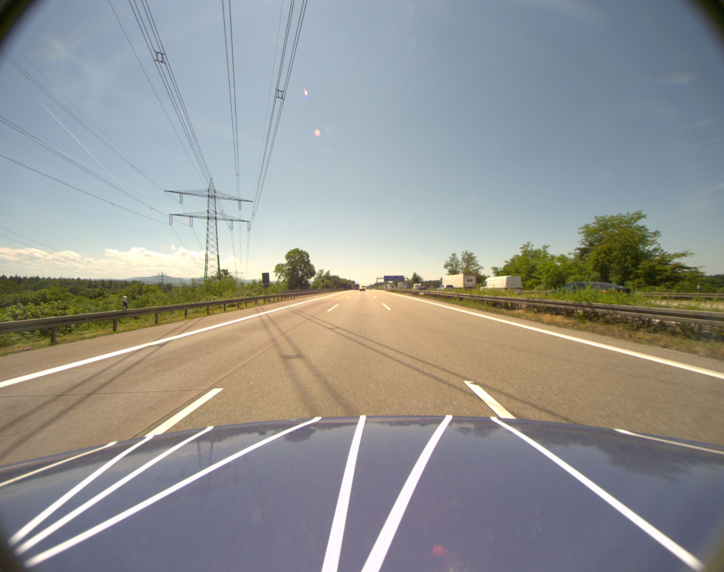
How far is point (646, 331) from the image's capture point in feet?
23.9

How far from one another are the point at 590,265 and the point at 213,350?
152ft

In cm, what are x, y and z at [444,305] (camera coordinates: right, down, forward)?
(606, 122, 1895)

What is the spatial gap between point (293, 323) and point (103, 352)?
607 centimetres

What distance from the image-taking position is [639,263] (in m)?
28.5

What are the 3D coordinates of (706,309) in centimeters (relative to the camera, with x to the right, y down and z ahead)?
(810, 48, 601)

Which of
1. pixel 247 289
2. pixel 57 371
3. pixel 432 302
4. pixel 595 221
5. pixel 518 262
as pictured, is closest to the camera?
pixel 57 371

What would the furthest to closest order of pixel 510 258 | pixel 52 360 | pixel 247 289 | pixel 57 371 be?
pixel 510 258
pixel 247 289
pixel 52 360
pixel 57 371

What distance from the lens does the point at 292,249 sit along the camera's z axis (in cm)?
7961

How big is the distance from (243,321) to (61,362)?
21.9 ft

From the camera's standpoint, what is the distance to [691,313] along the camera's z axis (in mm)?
5998

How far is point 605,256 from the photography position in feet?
103

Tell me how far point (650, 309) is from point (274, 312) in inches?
651

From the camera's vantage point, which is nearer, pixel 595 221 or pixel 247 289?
pixel 247 289

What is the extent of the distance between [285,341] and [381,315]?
6946 mm

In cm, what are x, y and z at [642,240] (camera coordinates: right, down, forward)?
(3213, -560, 2922)

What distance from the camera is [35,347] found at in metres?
8.40

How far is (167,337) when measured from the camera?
29.1 feet

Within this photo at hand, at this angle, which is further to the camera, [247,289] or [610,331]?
[247,289]

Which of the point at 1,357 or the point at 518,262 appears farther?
the point at 518,262

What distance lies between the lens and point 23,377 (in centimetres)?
511

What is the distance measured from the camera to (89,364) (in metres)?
5.90

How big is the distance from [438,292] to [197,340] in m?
22.1
